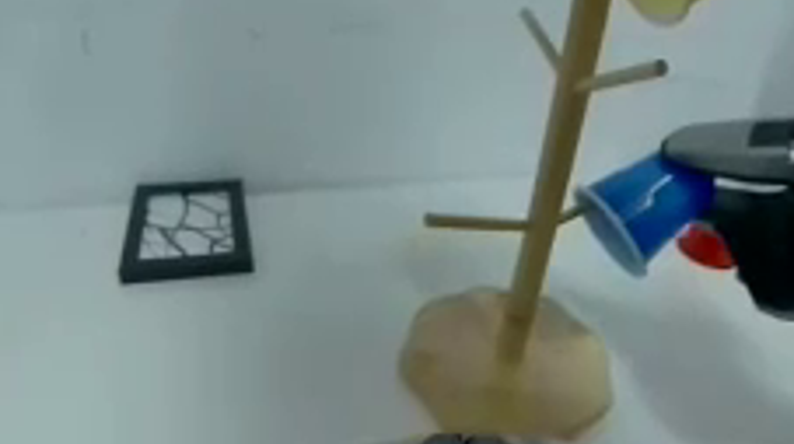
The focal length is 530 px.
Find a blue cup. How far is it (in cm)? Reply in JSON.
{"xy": [634, 211], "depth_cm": 31.1}
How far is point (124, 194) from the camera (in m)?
0.509
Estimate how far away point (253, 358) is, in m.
0.358
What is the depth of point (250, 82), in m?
0.516
